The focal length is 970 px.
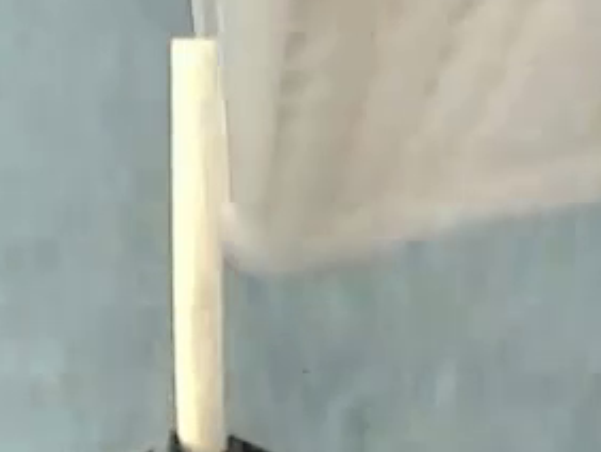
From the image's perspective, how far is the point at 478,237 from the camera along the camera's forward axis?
26.3 cm

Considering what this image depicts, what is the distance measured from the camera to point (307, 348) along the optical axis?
25.2cm

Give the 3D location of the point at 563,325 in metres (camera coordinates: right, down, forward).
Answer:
(0.070, 0.027, 0.263)

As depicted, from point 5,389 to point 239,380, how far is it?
60mm

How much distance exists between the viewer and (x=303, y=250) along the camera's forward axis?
0.256 metres

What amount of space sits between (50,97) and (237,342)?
80 millimetres

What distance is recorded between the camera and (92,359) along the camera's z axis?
0.801 ft

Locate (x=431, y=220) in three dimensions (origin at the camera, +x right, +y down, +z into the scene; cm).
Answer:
(3.5, -0.1, 26.2)

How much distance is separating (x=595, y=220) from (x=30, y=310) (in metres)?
0.152

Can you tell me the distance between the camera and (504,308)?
261 millimetres

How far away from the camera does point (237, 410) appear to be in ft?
0.812

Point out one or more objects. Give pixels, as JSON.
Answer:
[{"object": "basket", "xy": [440, 71]}, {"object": "wooden chopstick", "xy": [199, 220]}]

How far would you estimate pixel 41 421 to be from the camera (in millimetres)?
240

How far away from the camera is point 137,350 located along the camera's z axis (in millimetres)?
246

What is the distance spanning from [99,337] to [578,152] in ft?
0.448
